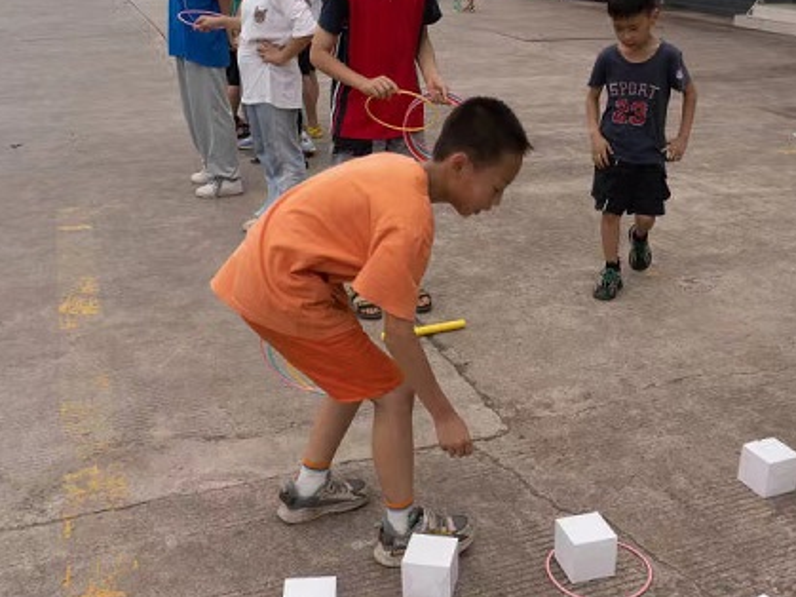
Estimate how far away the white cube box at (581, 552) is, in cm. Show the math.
Opposite edges: (586, 512), (586, 582)
True span ≈ 19.3 cm
Span in pixels = 582 − 512 = 70 px
Focal length ≈ 930 px
Distance = focal length × true span / span in pixels = 930 × 19.3 / 70 = 256.4 cm
